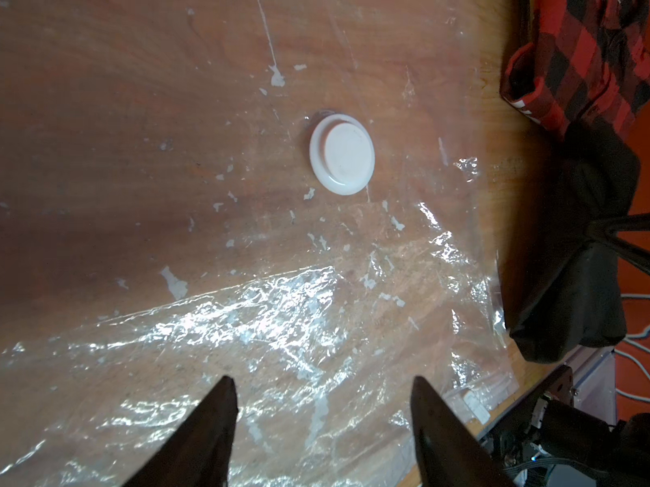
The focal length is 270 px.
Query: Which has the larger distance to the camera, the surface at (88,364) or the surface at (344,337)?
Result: The surface at (344,337).
